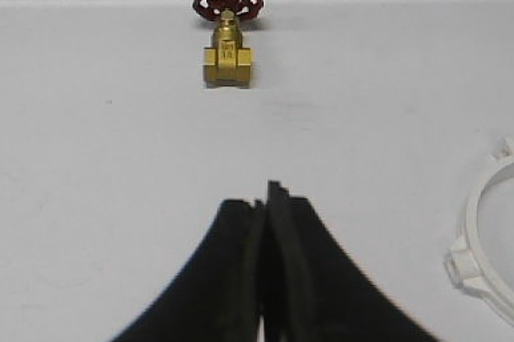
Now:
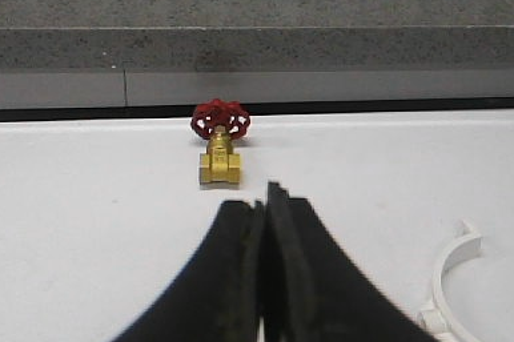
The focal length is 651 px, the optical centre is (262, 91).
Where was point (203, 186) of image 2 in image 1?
[208, 85]
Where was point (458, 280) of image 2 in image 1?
[494, 204]
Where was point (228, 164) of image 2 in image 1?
[237, 60]
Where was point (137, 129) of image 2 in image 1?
[131, 4]
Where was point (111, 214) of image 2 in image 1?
[105, 118]
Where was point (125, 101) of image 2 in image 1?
out of view
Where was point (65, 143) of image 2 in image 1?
[48, 21]
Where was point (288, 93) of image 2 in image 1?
out of view
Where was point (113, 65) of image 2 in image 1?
out of view
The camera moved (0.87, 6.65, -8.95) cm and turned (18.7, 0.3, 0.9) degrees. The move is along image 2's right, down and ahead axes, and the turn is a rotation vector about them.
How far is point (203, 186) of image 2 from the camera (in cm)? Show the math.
Same point in image 1: (208, 85)
Lens distortion: small
Without the rotation = (208, 85) rotated by (-18.7, -0.3, -0.9) degrees = (203, 306)
Disparity in y = 306 - 186 = 120 px
Pixels from centre = 306 - 91 = 215 px
Depth = (focal length · move down - pixels from centre · move ahead) / disparity = (651 · 6.65 - 215 · (-8.95)) / 120 = (4329.15 - (-1924.25)) / 120 = 6253.4 / 120 = 52.1 cm
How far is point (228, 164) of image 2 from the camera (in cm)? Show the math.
Same point in image 1: (237, 60)
Lens distortion: small
Without the rotation = (237, 60) rotated by (-18.7, -0.3, -0.9) degrees = (234, 278)
Disparity in y = 278 - 164 = 114 px
Pixels from centre = 278 - 91 = 187 px
Depth = (focal length · move down - pixels from centre · move ahead) / disparity = (651 · 6.65 - 187 · (-8.95)) / 114 = (4329.15 - (-1673.65)) / 114 = 6002.8 / 114 = 52.7 cm
